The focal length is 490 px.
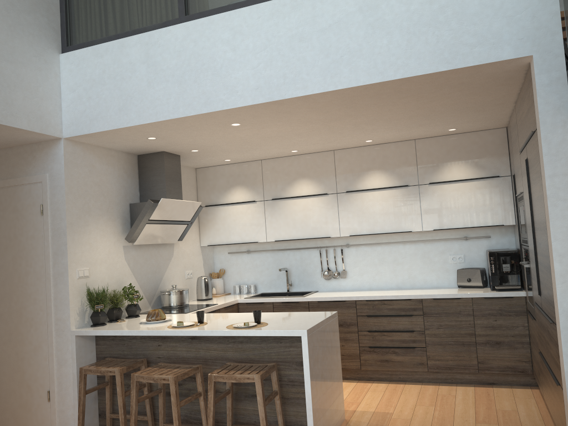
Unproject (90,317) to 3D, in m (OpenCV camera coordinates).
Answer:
(-1.58, 0.85, 4.01)

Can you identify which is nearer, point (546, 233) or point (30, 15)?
point (546, 233)

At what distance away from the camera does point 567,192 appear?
272cm

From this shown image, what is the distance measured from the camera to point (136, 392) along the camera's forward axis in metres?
3.38

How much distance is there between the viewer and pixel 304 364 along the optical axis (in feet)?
10.6

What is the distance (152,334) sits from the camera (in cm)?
364

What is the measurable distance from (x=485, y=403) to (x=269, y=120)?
9.54ft

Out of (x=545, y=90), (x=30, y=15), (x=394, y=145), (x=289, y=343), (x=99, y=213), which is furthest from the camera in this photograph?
(x=394, y=145)

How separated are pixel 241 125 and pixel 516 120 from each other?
7.21ft

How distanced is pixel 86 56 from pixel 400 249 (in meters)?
3.60

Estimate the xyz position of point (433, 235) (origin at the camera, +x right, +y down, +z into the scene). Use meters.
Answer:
(1.60, 0.24, 5.26)

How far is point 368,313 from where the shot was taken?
4895mm

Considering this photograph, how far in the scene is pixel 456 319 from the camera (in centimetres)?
460

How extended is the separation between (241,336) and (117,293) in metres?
1.47

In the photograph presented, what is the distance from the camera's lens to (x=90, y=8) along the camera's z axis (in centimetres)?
401

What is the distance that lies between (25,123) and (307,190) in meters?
2.84

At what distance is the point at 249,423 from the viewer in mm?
3584

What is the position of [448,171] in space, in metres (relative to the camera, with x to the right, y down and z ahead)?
(1.65, -0.42, 4.93)

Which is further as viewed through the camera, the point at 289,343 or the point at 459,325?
the point at 459,325

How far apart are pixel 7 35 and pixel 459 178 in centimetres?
409

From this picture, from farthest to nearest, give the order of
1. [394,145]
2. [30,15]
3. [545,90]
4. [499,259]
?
[394,145] > [499,259] > [30,15] > [545,90]

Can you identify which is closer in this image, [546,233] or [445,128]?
[546,233]

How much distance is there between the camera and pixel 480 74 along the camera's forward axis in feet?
10.1
